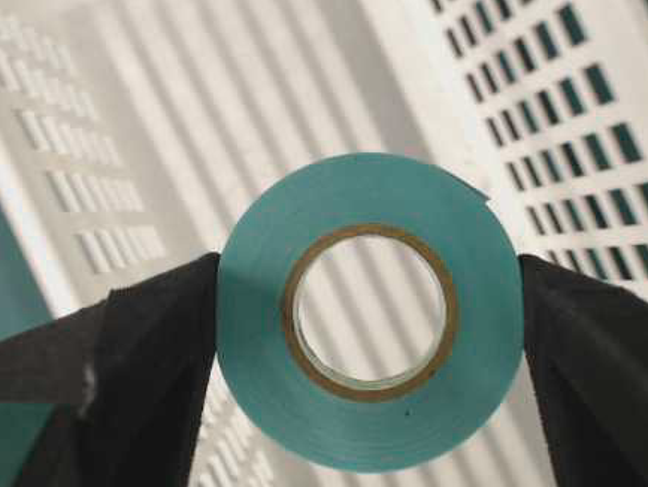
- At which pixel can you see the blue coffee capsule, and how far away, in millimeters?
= not in frame
- quick check: point x=529, y=427 or point x=632, y=301 closer to cam?
= point x=632, y=301
- distance camera the white basket @ x=178, y=72
[millimeters]
= 322
- What's the depth of point x=512, y=454 in this frame? [millimeters]
= 330
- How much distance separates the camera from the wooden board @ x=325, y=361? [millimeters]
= wooden board not found
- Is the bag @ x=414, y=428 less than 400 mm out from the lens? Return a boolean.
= bag not found
- Find the tape. Give the pixel, then the depth in millimeters.
= x=372, y=423, 157 mm
